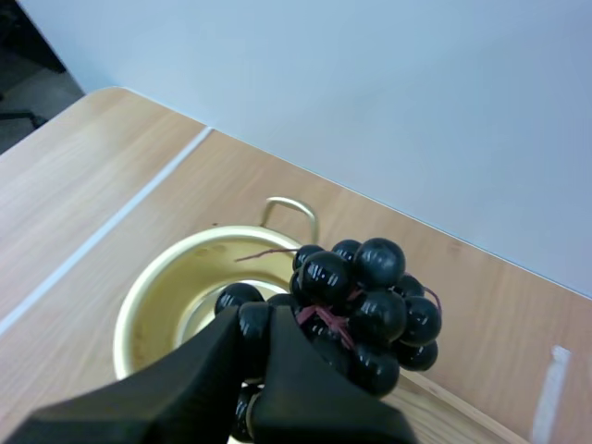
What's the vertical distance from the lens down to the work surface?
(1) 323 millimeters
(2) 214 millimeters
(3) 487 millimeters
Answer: 1
